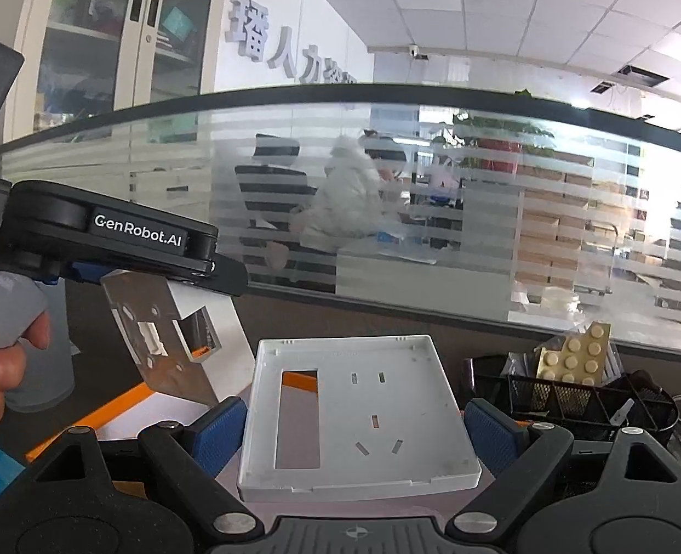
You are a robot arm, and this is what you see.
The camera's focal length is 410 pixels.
Locate the flat white socket faceplate and estimate the distance from the camera (centimeters). Write "None" for anything that's not in the picture.
=> (x=358, y=414), 14 centimetres
Need the closer of point (x=156, y=459) and point (x=109, y=23) to the camera.
=> Point (x=156, y=459)
What distance separates point (x=604, y=25) from point (x=198, y=178)? Roughly is fine.
=> ~380 centimetres
